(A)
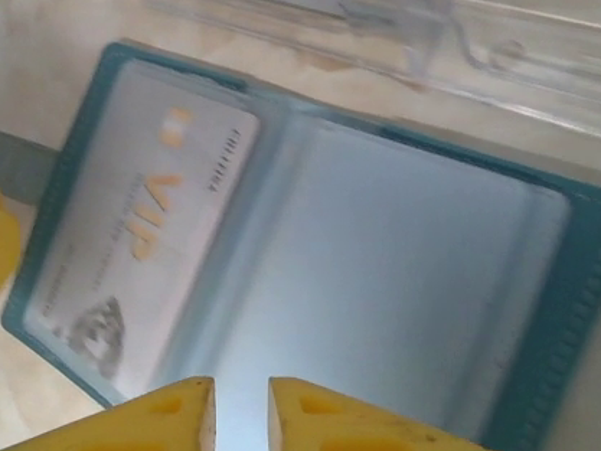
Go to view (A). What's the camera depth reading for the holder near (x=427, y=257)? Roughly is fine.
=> 130 millimeters
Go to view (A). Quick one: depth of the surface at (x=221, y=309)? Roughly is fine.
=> 148 millimeters
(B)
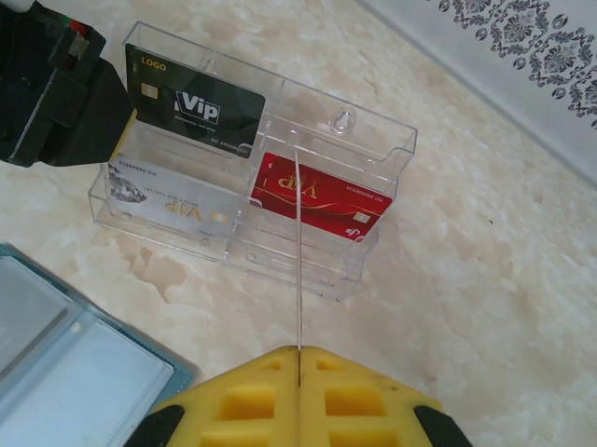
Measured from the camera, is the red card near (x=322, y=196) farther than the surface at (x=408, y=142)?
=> Nope
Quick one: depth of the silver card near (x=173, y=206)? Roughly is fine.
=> 258 millimeters
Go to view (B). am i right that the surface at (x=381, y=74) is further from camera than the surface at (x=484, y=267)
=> Yep
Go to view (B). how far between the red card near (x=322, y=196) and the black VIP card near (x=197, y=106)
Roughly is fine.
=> 101 millimeters
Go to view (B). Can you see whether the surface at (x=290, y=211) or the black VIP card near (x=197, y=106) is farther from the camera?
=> The surface at (x=290, y=211)
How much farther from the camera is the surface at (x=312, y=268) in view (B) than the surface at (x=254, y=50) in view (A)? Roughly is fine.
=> 130 millimeters
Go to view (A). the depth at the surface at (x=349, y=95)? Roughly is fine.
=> 153 millimeters
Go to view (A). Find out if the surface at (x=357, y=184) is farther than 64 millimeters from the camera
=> Yep
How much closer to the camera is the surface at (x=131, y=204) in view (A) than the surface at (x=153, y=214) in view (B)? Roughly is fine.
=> 104 millimeters
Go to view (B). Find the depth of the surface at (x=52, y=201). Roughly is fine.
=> 264 millimeters
